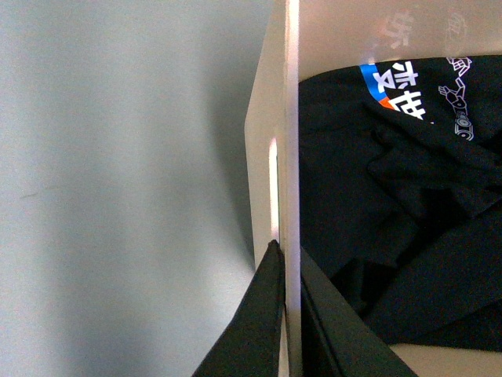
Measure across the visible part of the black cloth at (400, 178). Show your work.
Real span: about 24.4 cm
Edge pixels: (400, 61), (400, 341)
Span in pixels = 341 - 61 = 280 px
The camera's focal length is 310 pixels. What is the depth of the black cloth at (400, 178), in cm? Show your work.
Distance from the camera = focal length * real span / span in pixels = 310 * 24.4 / 280 = 27.0 cm
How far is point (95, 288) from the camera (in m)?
0.316
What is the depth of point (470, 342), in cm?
26.1
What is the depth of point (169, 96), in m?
0.337
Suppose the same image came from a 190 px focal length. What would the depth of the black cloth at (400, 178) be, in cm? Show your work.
Distance from the camera = focal length * real span / span in pixels = 190 * 24.4 / 280 = 16.6 cm
